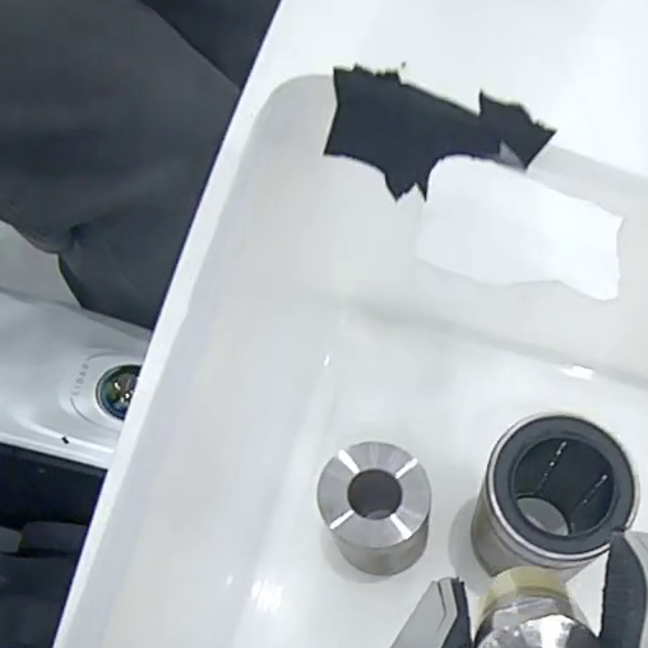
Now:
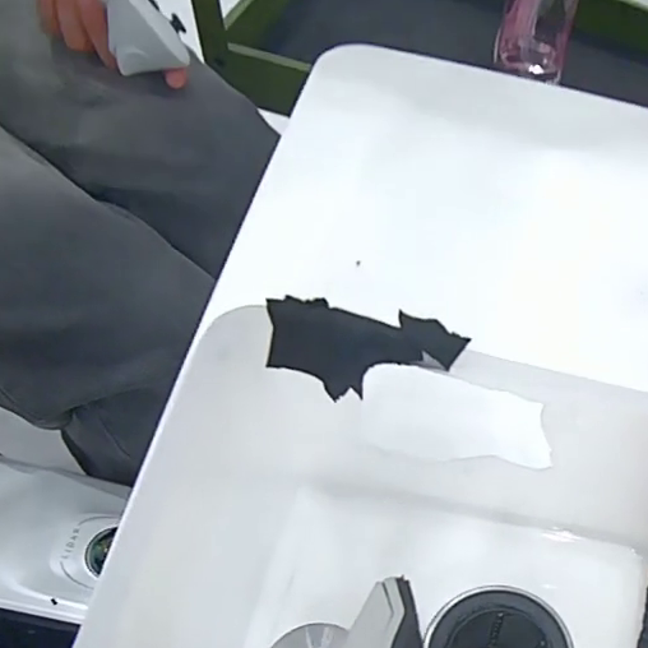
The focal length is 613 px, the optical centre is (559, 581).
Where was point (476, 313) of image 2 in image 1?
hidden
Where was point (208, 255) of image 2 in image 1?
[228, 58]
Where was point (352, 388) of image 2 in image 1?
[417, 185]
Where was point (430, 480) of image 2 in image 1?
[483, 310]
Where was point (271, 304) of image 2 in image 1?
[338, 74]
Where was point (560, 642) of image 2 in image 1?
[625, 473]
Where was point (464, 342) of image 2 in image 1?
[548, 135]
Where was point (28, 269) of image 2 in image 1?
[34, 62]
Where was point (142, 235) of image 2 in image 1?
[154, 29]
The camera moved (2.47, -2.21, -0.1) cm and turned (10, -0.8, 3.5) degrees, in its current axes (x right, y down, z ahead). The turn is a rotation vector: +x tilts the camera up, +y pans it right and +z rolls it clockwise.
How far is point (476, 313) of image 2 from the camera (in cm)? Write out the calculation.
Same point in image 1: hidden, so can't triangulate
Estimated depth ≈ 34.5 cm
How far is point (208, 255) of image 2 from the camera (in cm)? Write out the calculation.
Same point in image 1: (228, 58)
Lens distortion: too large to triangulate
Estimated depth ≈ 48.2 cm
